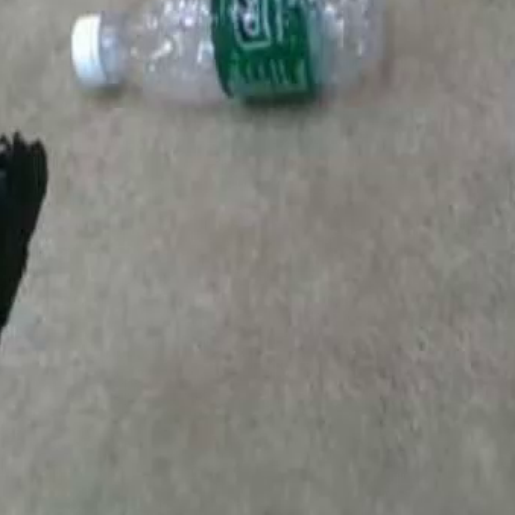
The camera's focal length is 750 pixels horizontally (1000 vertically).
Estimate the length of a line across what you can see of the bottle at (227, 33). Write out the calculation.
Real size ≈ 18.4 cm
Edge pixels: (71, 55), (382, 13)
Apparent size = √((382 - 71)² + (55 - 13)²) = 314 px
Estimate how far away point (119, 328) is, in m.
0.377
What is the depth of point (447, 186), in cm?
39.4
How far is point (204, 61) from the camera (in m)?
0.422
